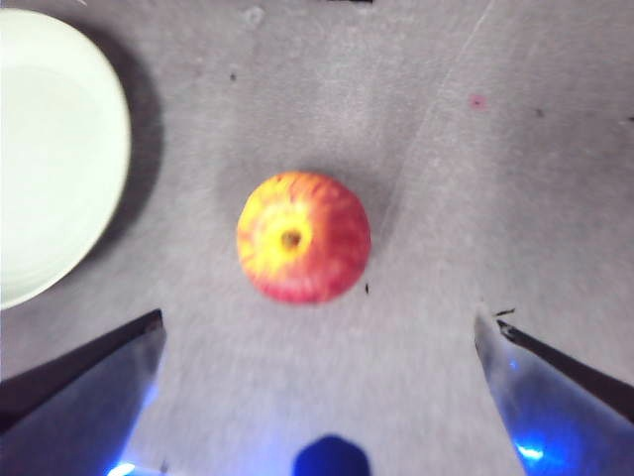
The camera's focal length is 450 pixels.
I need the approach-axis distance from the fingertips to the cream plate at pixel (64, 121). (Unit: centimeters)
20 cm

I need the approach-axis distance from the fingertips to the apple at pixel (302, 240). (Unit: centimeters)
9 cm

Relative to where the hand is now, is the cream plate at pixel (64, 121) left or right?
left

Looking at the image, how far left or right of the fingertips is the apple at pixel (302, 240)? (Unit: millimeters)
11 mm left

